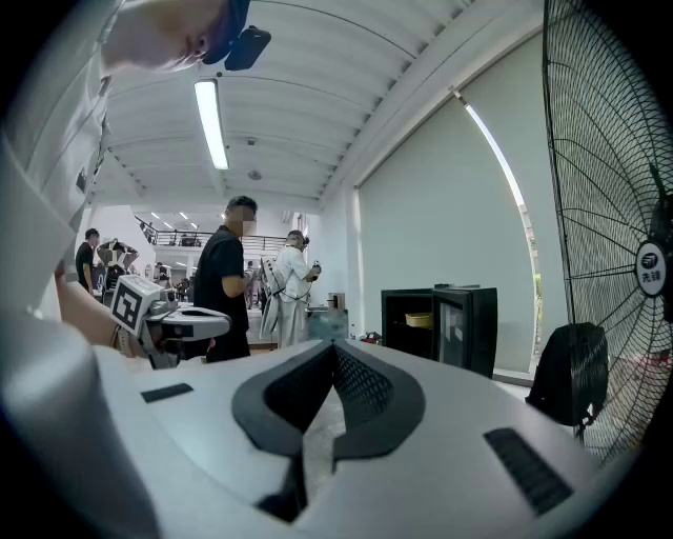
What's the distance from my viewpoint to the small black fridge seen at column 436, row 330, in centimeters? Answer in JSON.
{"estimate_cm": 45.6}
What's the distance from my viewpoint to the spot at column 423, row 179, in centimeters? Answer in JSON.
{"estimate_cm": 117.5}
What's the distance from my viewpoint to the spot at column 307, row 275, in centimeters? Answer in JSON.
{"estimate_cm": 162.4}
